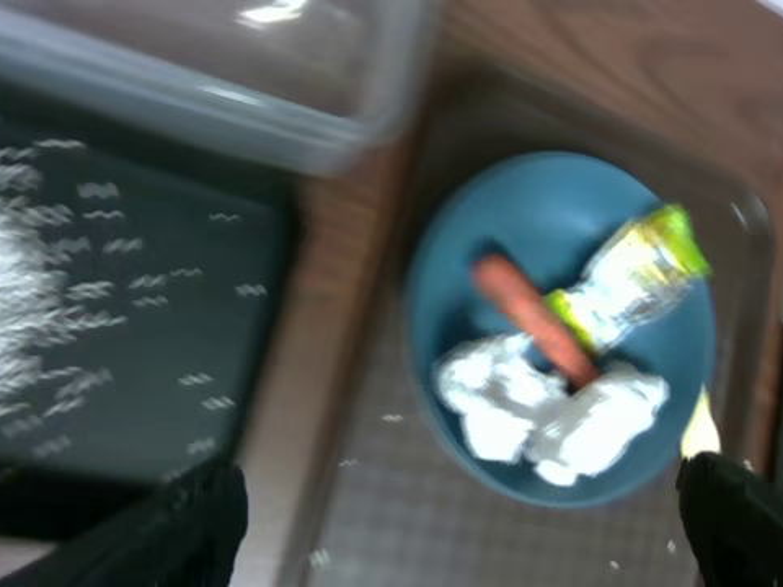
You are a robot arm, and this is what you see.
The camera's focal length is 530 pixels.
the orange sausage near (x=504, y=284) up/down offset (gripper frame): Down: 6.1 cm.
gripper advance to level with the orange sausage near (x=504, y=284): 21.5 cm.
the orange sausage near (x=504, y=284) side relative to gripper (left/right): Right.
